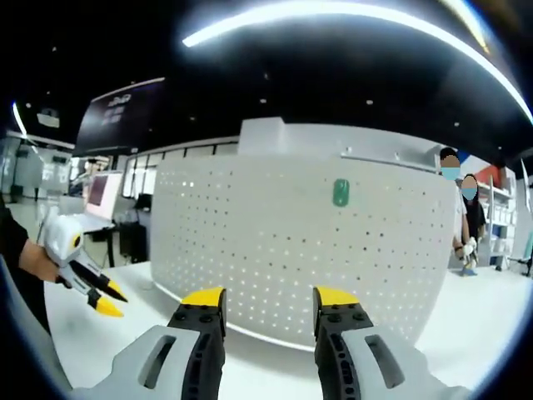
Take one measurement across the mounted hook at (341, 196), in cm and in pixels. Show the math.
Physical size ≈ 4.6 cm
Endpoints: (341, 178), (341, 207)
Apparent size = 207 − 178 = 29 px
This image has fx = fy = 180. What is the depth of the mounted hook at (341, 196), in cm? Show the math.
Distance = focal length × physical size ÷ apparent size = 180 × 4.6 ÷ 29 = 28.6 cm
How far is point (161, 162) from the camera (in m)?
0.416
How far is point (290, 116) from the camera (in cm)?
270.9
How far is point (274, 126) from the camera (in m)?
2.800
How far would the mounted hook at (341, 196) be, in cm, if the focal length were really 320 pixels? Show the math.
Distance = focal length × physical size ÷ apparent size = 320 × 4.6 ÷ 29 = 50.8 cm
